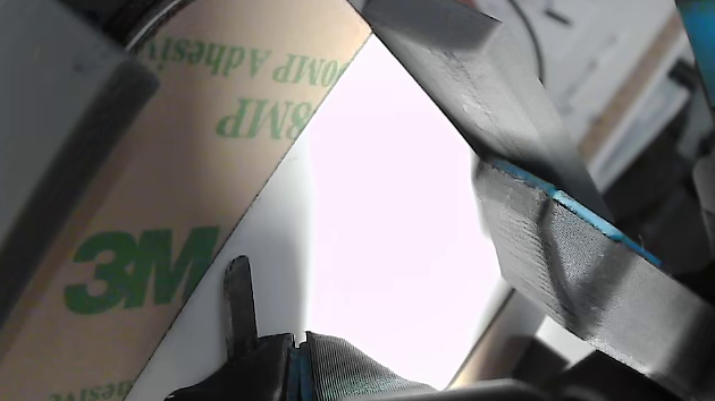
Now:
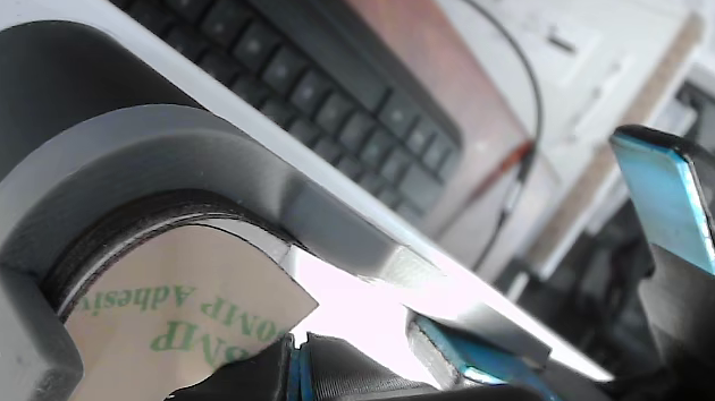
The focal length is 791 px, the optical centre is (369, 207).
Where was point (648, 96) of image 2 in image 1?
[644, 70]
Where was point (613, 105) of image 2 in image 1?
[609, 78]
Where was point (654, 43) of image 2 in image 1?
[650, 19]
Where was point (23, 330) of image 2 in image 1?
[86, 39]
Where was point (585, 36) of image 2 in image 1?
[581, 10]
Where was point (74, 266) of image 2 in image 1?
[142, 8]
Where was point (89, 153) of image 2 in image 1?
out of view
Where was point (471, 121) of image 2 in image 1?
hidden
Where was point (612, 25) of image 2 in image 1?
out of view
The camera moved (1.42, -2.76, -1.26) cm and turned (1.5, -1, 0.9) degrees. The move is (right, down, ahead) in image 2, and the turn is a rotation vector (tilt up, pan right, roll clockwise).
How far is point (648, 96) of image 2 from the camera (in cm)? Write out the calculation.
Match in image 1: (644, 70)
Lens distortion: too large to triangulate
Estimated depth ~ 177.2 cm
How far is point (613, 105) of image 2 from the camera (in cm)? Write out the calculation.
Match in image 1: (609, 78)
Lens distortion: too large to triangulate
Estimated depth ~ 175.3 cm
